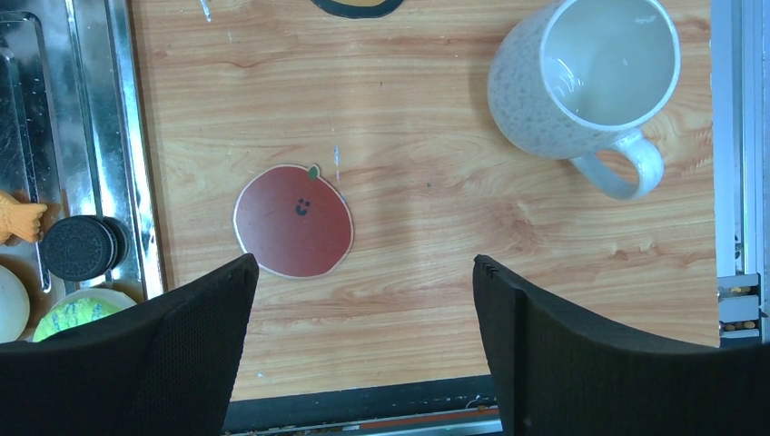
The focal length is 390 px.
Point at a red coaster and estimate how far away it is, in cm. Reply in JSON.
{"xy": [293, 221], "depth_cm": 28.9}
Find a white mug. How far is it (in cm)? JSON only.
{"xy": [585, 76], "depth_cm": 27.6}
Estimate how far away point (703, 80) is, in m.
0.298
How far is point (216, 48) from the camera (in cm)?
27.8
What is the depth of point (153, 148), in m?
0.280
